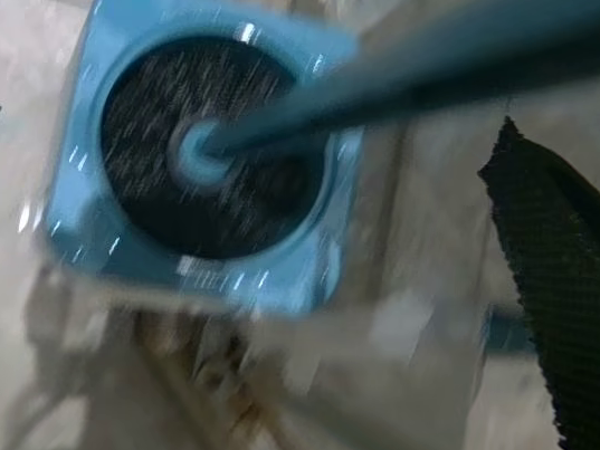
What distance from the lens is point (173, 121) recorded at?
22.5 centimetres

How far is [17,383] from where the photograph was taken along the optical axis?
14.39 inches

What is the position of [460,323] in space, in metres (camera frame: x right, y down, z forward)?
(0.094, 0.059, 0.464)

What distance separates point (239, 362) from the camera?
366 mm

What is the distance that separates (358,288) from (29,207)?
0.20 m

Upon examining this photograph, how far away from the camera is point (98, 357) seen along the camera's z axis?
0.38 metres

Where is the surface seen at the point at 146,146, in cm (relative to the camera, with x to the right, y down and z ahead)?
(-4.9, -2.5, 22.3)

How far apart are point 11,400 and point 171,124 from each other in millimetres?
217

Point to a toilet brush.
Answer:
[571,32]

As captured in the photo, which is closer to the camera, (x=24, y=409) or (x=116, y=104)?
(x=116, y=104)

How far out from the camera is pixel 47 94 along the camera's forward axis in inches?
14.64

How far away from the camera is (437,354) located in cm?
45.7

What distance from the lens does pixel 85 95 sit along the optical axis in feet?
0.70

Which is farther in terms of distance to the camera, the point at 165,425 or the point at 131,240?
the point at 165,425

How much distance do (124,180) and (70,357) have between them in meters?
0.19

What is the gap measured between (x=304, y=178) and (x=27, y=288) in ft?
0.65

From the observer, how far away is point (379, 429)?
43.7cm
